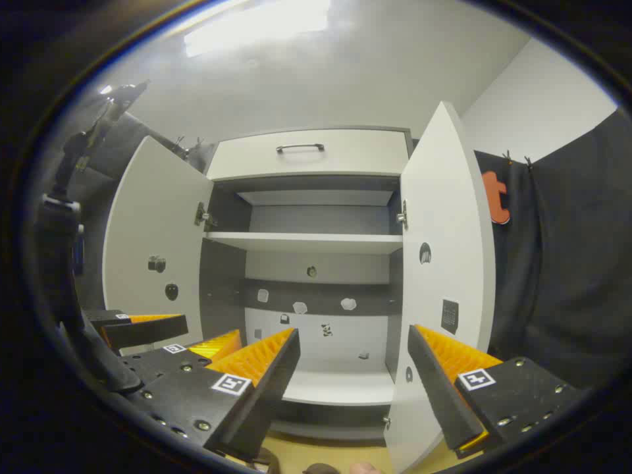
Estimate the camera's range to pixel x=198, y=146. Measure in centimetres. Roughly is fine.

About 87 cm.

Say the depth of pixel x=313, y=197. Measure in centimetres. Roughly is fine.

Estimated at 62 cm.

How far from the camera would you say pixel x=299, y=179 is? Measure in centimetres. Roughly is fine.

I'd say 46 cm.

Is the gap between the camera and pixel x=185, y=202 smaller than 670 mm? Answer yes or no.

yes

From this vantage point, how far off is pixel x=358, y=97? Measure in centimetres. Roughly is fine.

Roughly 145 cm from the viewpoint.

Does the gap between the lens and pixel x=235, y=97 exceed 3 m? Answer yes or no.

no

